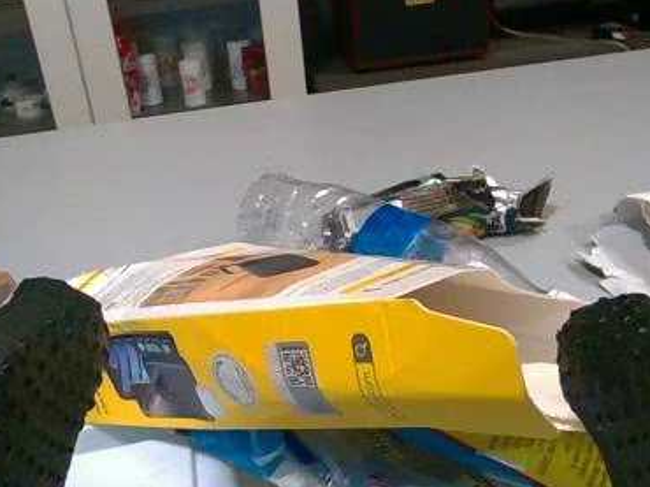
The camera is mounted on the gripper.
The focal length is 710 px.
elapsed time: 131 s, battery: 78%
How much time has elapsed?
131 s
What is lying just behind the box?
It is a clear plastic bottle.
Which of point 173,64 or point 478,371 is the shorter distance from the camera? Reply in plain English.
point 478,371
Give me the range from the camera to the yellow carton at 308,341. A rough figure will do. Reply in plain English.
The depth is 14 cm.
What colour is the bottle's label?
The label is blue.
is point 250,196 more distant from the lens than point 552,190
No
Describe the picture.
Two dark, textured gripper fingers are on either side of an open printed box, with a bottle, a crumpled wrapper and other litter on a pale table.
